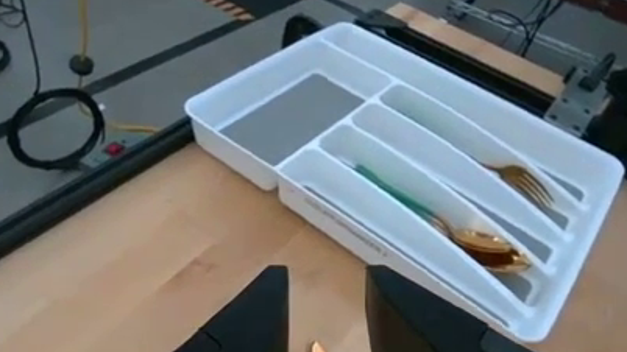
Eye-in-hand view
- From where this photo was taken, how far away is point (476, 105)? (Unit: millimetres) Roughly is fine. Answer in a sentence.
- Its depth is about 629 mm.
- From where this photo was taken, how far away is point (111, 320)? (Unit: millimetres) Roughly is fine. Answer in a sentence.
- Its depth is about 384 mm.
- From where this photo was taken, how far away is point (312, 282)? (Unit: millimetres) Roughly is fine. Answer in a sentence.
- Its depth is about 448 mm.
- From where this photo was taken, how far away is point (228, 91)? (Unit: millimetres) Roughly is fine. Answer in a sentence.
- Its depth is about 566 mm.
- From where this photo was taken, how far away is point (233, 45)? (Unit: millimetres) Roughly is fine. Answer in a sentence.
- Its depth is about 2289 mm.
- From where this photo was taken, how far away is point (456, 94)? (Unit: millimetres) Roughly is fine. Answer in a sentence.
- Its depth is about 638 mm.
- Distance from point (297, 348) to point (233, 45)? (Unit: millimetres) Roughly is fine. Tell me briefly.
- About 2053 mm.
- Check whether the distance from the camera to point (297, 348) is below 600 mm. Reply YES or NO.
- YES.
